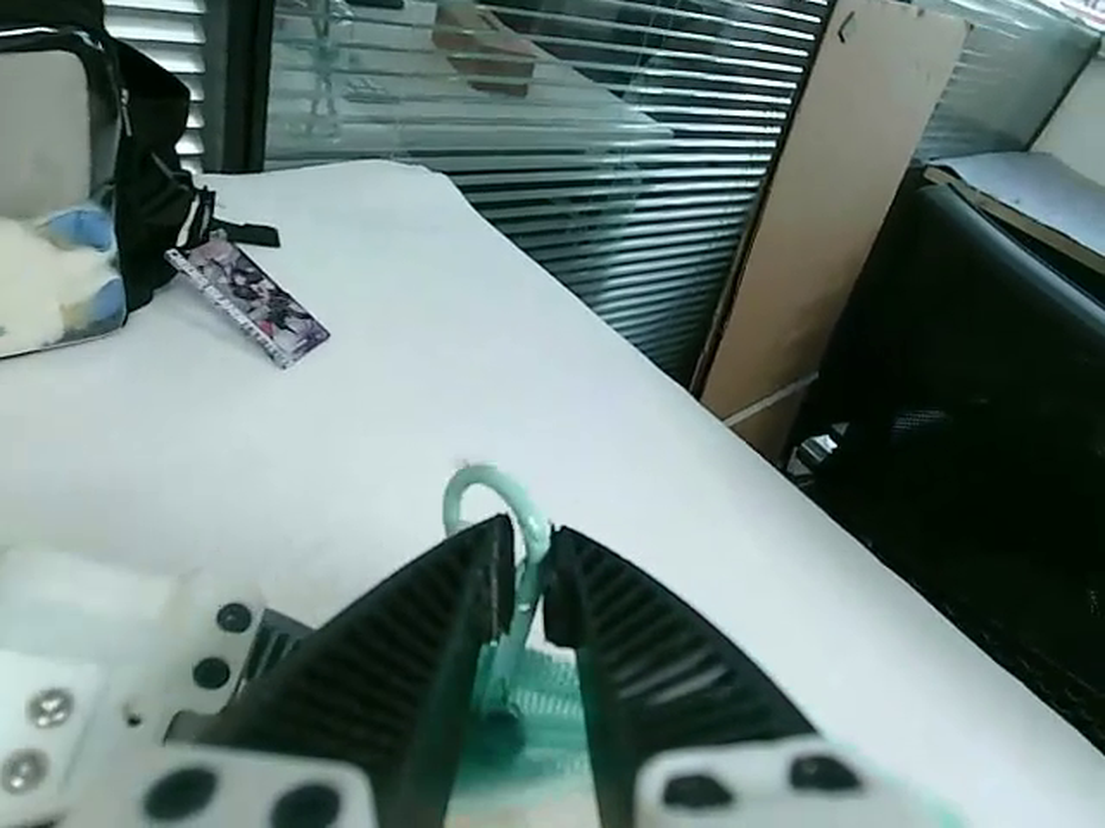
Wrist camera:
What would the patterned tag measure tip to tip in cm? 10.3
Which one is closer up, the patterned tag or the bag? bag
